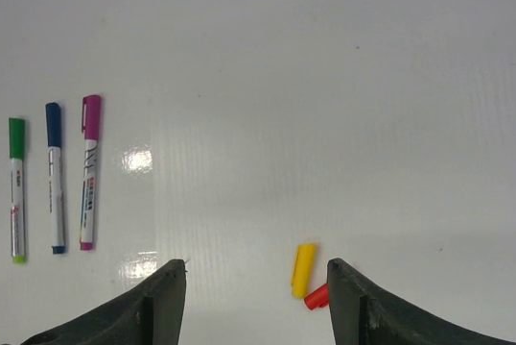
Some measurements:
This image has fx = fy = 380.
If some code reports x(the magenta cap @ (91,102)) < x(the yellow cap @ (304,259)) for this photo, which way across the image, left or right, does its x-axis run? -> Right.
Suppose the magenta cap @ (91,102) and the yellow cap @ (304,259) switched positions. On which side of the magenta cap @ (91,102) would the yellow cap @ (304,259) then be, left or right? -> Left.
